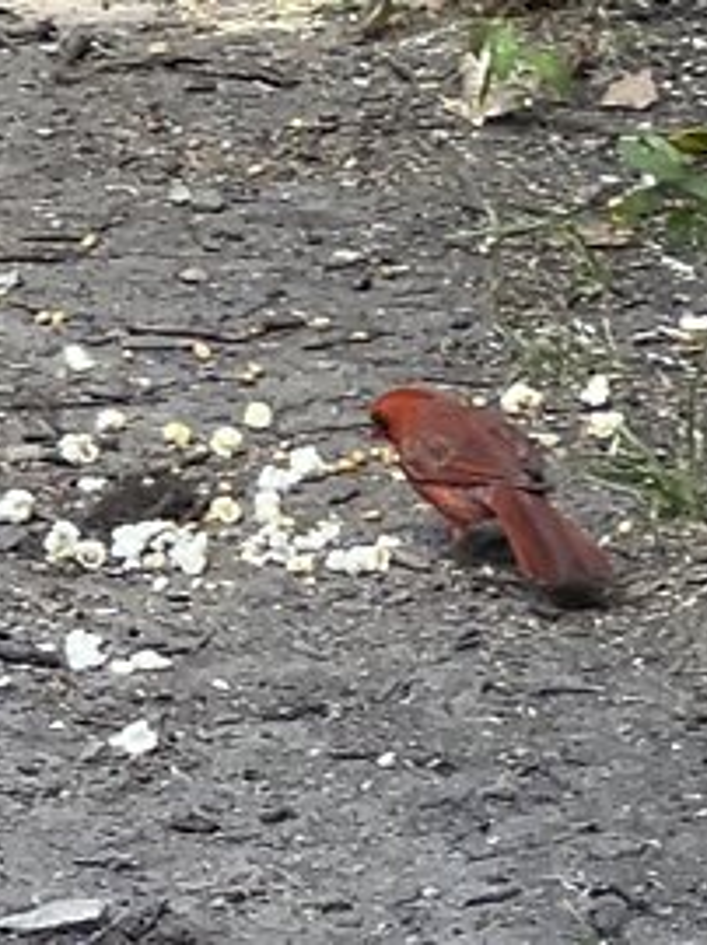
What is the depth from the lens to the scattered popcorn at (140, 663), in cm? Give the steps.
Edges: (108, 666), (171, 659)
Actual size across the line of sight ≈ 7.0 cm
Size in the image = √((171 - 108)² + (666 - 659)²) = 63 px
Focal length ≈ 3130 px
Depth = focal length · actual size / size in the image = 3130 · 7.0 / 63 = 347.8 cm
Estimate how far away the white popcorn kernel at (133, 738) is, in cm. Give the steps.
Edges: (113, 751), (158, 729)
Actual size across the line of sight ≈ 5.3 cm
Size in the image = √((158 - 113)² + (751 - 729)²) = 50 px
Depth = focal length · actual size / size in the image = 3130 · 5.3 / 50 = 331.8 cm
